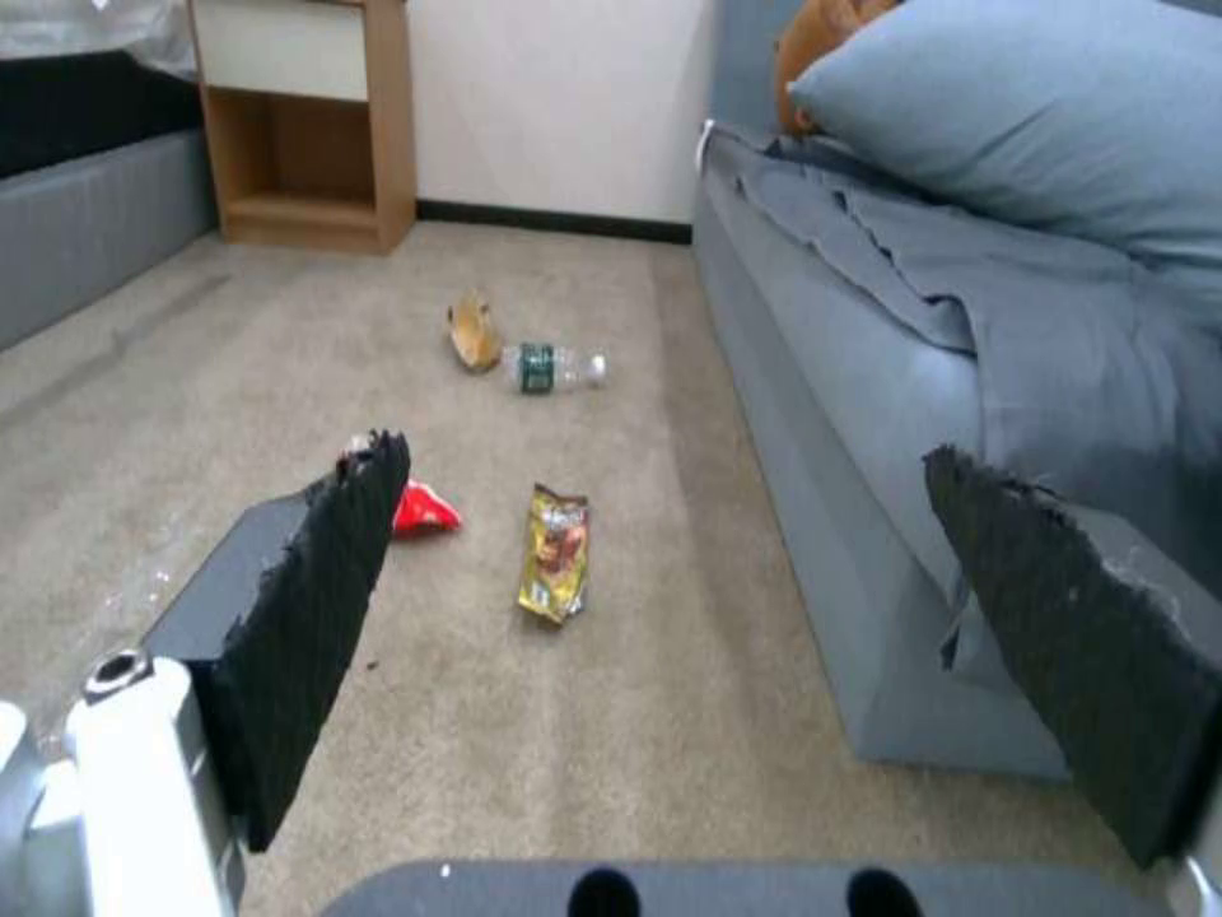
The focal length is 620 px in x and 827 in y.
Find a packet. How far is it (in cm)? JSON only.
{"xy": [556, 552], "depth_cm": 76.7}
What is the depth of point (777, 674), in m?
0.668
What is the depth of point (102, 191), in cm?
119.4
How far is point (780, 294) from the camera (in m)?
0.790
